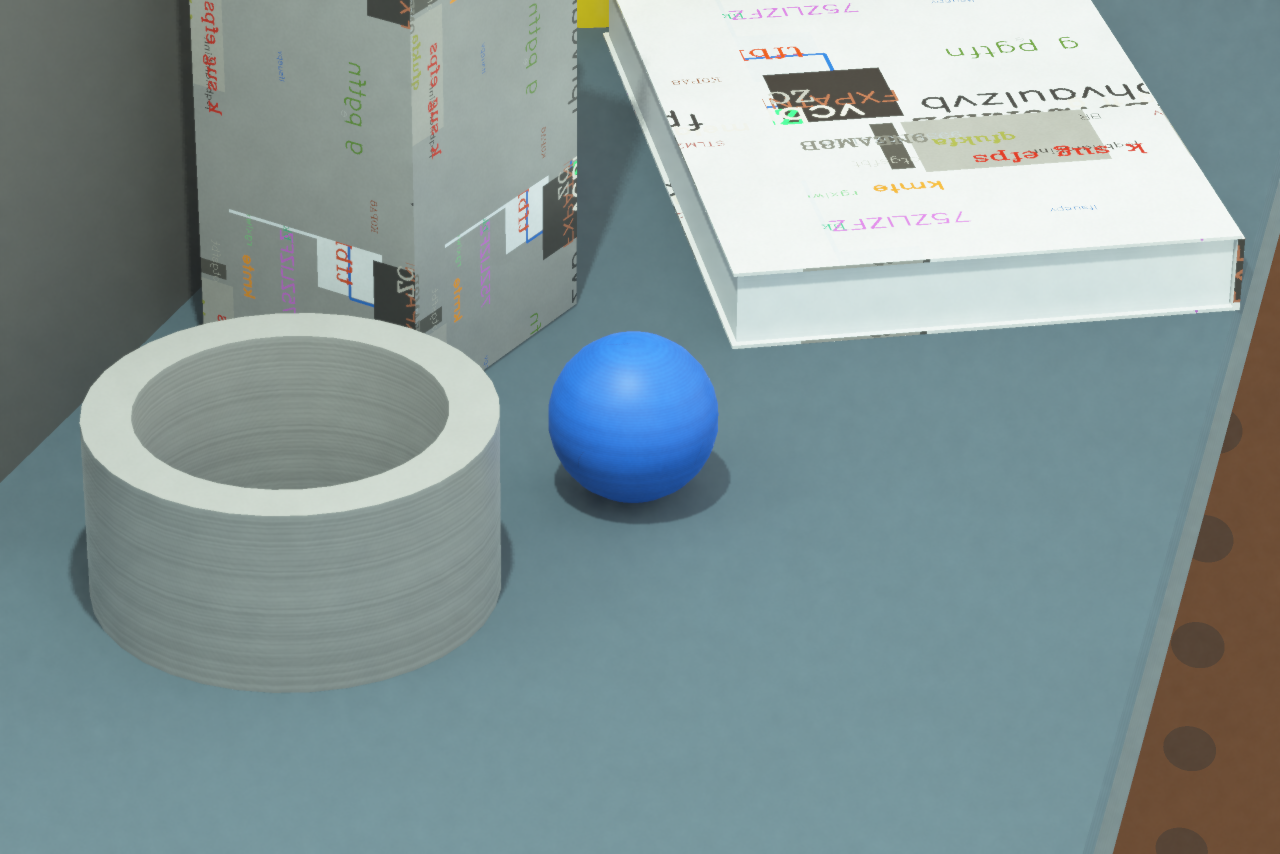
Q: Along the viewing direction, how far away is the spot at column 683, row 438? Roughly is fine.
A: About 45 inches.
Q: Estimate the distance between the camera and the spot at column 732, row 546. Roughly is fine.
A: About 45 inches.
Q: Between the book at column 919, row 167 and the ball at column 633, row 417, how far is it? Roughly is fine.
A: About 7 inches.
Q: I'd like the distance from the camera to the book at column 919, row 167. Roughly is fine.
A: About 50 inches.
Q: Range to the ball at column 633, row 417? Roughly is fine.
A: About 44 inches.
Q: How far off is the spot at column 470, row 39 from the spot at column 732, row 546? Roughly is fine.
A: About 6 inches.
